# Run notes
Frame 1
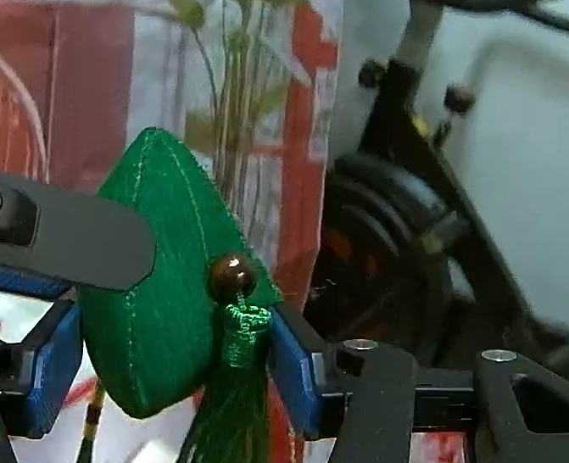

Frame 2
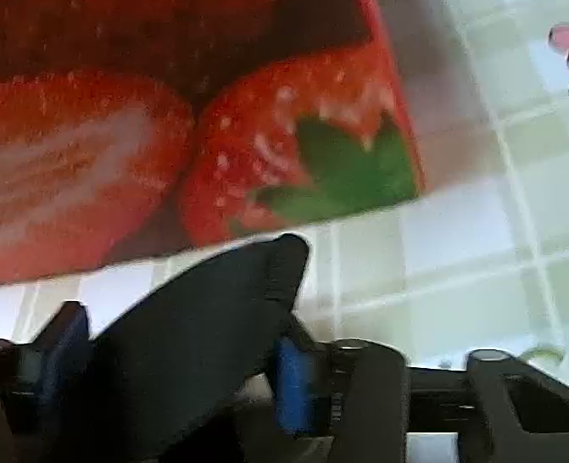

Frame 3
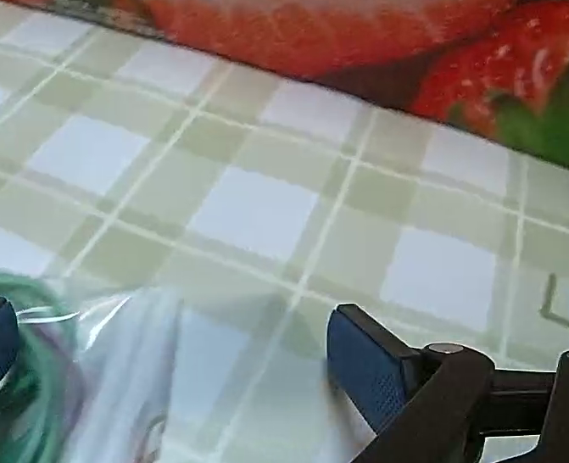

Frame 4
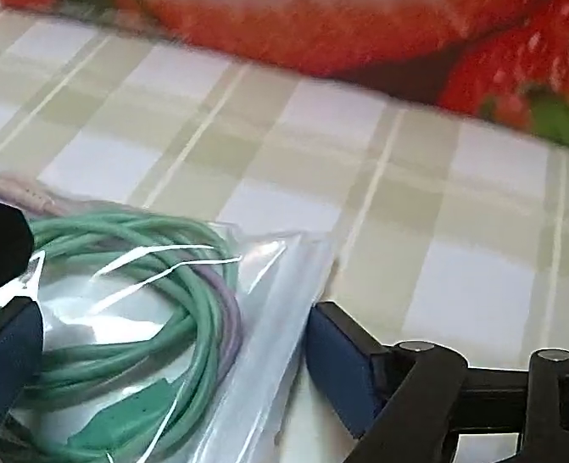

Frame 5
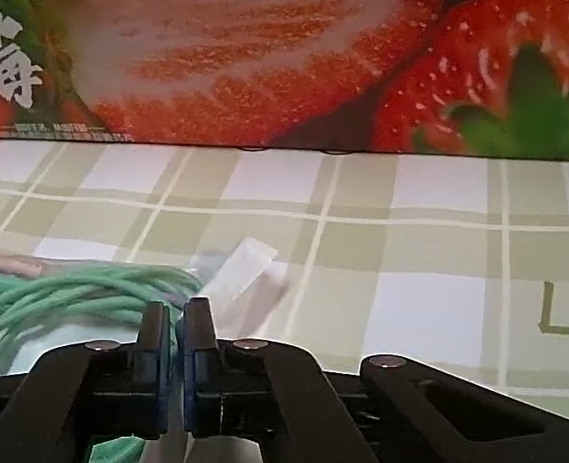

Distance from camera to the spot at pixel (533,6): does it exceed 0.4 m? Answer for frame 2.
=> no
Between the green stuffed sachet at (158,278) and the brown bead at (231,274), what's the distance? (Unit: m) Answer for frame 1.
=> 0.015 m
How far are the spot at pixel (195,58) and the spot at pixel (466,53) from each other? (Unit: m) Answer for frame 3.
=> 0.117 m
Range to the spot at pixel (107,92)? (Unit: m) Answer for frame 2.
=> 0.178 m
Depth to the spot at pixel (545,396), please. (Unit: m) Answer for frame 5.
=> 0.162 m
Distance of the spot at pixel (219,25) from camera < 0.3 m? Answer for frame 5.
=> yes
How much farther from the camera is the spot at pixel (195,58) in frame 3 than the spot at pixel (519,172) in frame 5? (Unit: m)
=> 0.039 m
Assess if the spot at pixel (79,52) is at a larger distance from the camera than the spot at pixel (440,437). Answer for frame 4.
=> yes
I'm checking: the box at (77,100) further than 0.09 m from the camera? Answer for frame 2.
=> yes
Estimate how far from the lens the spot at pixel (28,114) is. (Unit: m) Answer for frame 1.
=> 0.644 m
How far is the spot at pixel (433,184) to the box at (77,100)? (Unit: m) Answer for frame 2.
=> 0.123 m
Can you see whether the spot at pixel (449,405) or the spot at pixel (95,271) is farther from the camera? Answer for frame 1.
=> the spot at pixel (95,271)
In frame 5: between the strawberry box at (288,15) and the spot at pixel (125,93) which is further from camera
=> the spot at pixel (125,93)
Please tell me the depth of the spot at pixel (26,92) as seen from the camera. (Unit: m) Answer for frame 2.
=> 0.177 m
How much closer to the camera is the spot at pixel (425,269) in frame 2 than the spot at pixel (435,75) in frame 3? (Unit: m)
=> 0.038 m
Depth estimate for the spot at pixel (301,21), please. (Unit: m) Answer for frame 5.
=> 0.213 m
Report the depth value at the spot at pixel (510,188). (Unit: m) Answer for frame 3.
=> 0.232 m
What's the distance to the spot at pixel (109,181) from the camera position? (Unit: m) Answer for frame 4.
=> 0.210 m
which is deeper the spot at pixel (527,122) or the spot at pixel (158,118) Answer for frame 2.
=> the spot at pixel (527,122)
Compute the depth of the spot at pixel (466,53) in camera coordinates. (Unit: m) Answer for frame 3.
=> 0.226 m
